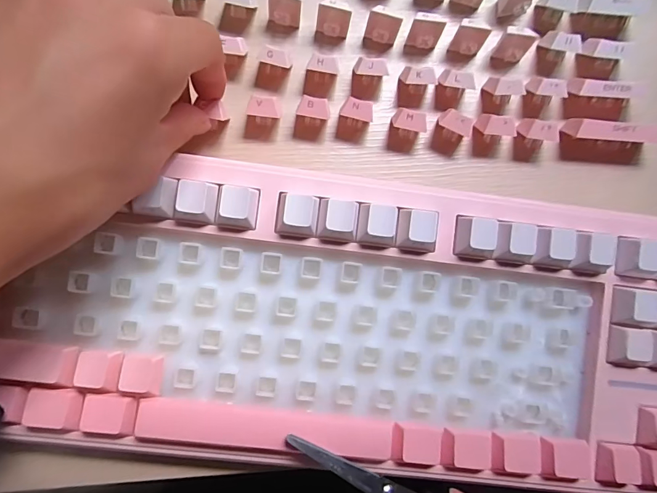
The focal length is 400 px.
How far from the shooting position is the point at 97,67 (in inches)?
4.68

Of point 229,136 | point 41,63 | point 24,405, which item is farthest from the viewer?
point 229,136

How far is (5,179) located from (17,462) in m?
0.146

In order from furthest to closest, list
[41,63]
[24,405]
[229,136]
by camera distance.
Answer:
[229,136], [24,405], [41,63]

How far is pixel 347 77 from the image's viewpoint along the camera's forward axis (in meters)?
0.232

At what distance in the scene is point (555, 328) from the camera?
0.199 m

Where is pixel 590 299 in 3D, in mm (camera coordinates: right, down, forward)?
(126, 26, 196)

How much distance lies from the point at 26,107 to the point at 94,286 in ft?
0.303

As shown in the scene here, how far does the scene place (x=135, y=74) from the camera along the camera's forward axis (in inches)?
4.92

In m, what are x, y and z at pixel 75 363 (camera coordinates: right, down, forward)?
(-0.109, 0.051, 0.167)

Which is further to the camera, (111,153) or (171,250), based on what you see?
(171,250)

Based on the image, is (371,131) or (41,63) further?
(371,131)

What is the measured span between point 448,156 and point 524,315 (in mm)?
95

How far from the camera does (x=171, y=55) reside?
0.432 feet

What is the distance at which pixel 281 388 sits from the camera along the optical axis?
0.185 m

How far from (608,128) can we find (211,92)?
209 mm

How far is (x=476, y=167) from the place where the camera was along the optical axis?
0.760 feet

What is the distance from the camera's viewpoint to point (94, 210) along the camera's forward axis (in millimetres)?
130

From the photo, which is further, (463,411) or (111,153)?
(463,411)

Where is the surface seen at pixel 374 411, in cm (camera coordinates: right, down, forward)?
(2.2, 8.0, 19.0)

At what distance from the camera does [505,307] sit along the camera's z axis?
199 mm

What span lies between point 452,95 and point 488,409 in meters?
0.168

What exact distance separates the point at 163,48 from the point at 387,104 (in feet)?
0.445
